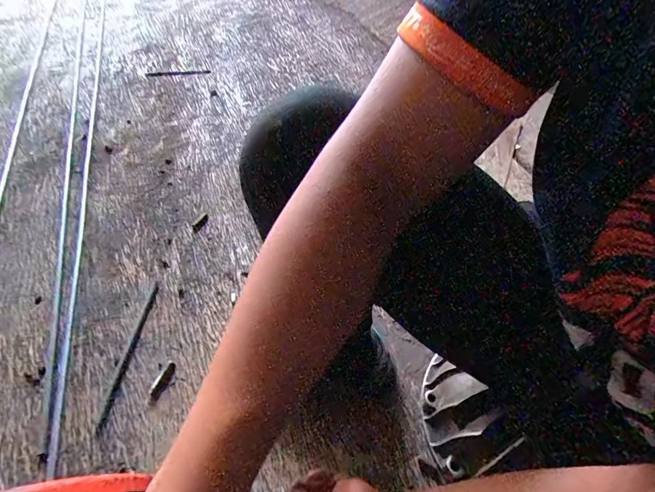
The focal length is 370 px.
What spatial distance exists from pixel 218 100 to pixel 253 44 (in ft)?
1.359

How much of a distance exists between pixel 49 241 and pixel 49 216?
0.093 meters

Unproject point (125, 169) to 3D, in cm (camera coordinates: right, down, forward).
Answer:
(-55.0, -20.8, 101.4)

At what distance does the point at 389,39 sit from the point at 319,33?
304mm

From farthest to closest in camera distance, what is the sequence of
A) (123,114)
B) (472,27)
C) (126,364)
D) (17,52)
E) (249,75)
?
(17,52)
(249,75)
(123,114)
(126,364)
(472,27)

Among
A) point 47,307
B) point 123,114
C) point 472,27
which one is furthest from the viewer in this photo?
point 123,114

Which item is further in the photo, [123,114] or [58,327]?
[123,114]

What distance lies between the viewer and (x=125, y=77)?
138.3 cm

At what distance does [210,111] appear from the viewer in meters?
1.197

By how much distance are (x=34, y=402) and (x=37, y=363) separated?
0.232 ft

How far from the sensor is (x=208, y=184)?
98.9 cm

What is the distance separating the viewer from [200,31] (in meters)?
1.584

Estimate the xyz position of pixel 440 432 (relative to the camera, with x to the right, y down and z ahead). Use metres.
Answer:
(0.168, 0.276, 0.554)

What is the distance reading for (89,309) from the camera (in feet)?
2.417

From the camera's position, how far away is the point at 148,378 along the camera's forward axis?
0.645m

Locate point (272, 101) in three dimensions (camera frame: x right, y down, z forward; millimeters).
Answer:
(-184, -481, 1245)

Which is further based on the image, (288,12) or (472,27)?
(288,12)

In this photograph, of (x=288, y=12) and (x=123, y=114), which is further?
(x=288, y=12)

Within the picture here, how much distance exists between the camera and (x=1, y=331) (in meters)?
0.701

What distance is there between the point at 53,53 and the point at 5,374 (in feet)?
4.526

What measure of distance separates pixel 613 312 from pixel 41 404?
2.628ft

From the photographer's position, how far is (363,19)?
1652 millimetres

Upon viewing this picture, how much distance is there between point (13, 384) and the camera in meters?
0.644
